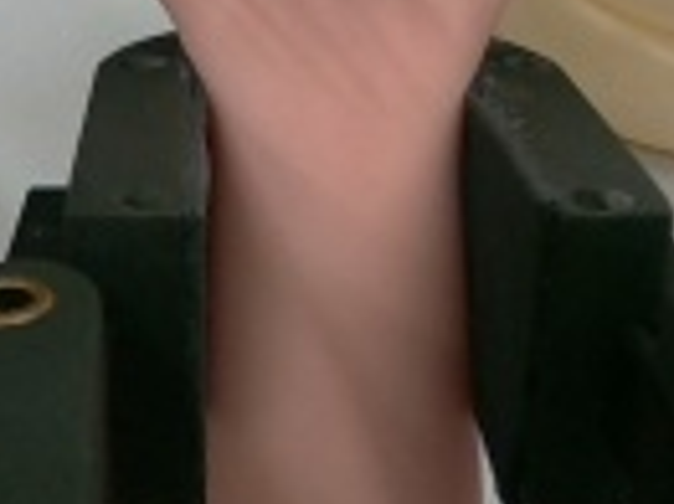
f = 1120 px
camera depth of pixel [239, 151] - 9.2 centimetres
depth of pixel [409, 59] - 9.3 centimetres
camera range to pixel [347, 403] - 9.1 centimetres
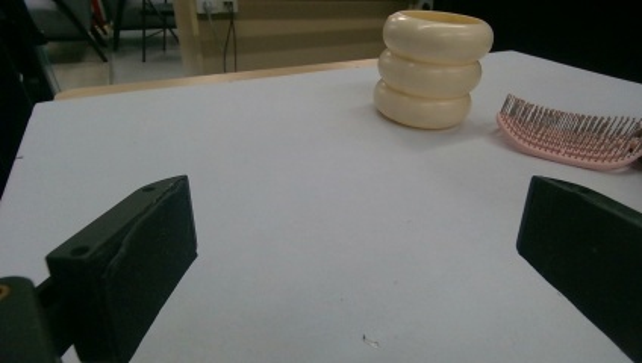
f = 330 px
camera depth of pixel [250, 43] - 151.9 centimetres
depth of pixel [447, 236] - 21.2 centimetres
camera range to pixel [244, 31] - 148.1 centimetres
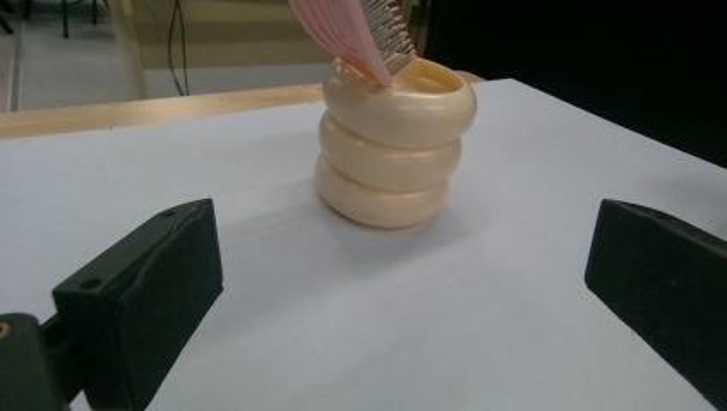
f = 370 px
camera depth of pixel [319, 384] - 17.4 centimetres
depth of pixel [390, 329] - 20.4 centimetres
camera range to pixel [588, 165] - 41.0 centimetres
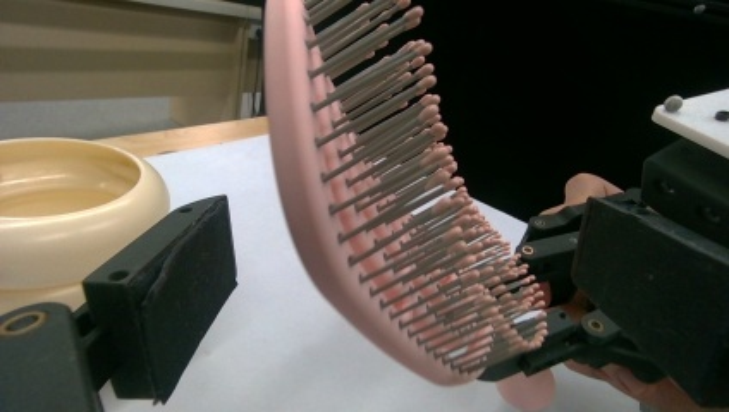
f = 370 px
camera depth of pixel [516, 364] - 14.8 centimetres
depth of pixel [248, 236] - 33.8 centimetres
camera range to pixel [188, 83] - 162.5 centimetres
